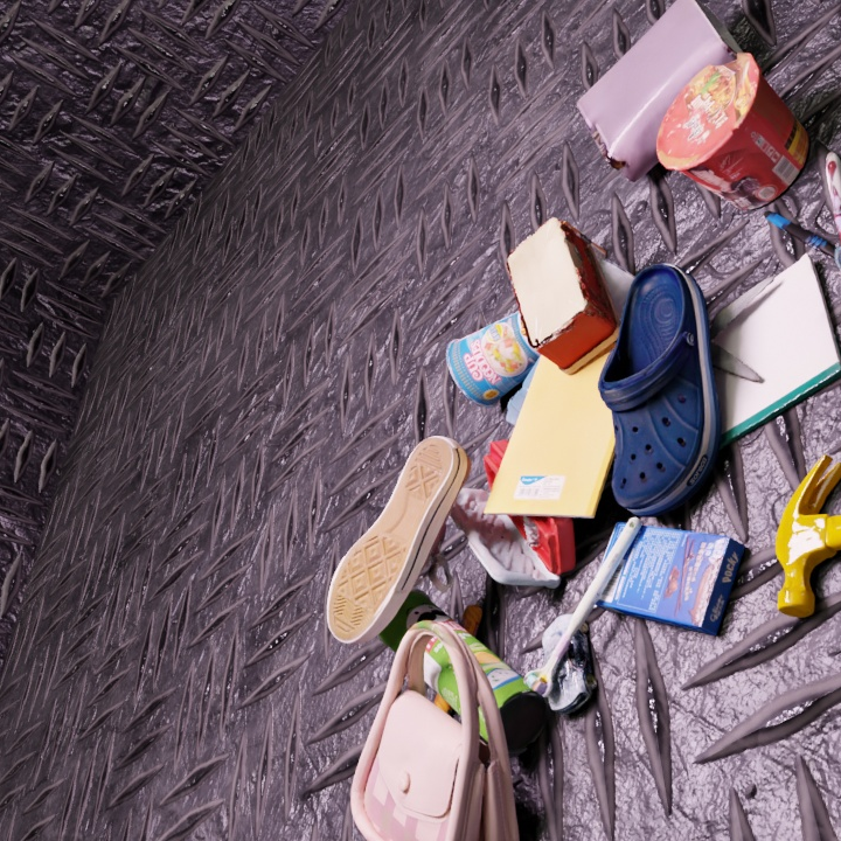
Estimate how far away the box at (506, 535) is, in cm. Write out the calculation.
Opposite edges: (482, 459), (571, 569)
True size across the view ≈ 15.3 cm
Size in the image = √((571 − 482)² + (569 − 459)²) = 141 px
Focal length ≈ 1070 px
Distance from the camera = focal length × true size ÷ size in the image = 1070 × 15.3 ÷ 141 = 116.1 cm
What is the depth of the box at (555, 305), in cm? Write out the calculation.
Opposite edges: (542, 224), (583, 367)
True size across the view ≈ 16.2 cm
Size in the image = √((583 − 542)² + (367 − 224)²) = 149 px
Distance from the camera = focal length × true size ÷ size in the image = 1070 × 16.2 ÷ 149 = 116.3 cm
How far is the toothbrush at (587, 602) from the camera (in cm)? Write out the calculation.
Opposite edges: (628, 519), (533, 690)
True size across the view ≈ 18.5 cm
Size in the image = √((628 − 533)² + (690 − 519)²) = 196 px
Distance from the camera = focal length × true size ÷ size in the image = 1070 × 18.5 ÷ 196 = 101.0 cm
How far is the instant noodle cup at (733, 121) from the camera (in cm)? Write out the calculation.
Opposite edges: (684, 86), (787, 189)
True size across the view ≈ 15.2 cm
Size in the image = √((787 − 684)² + (189 − 86)²) = 146 px
Distance from the camera = focal length × true size ÷ size in the image = 1070 × 15.2 ÷ 146 = 111.4 cm
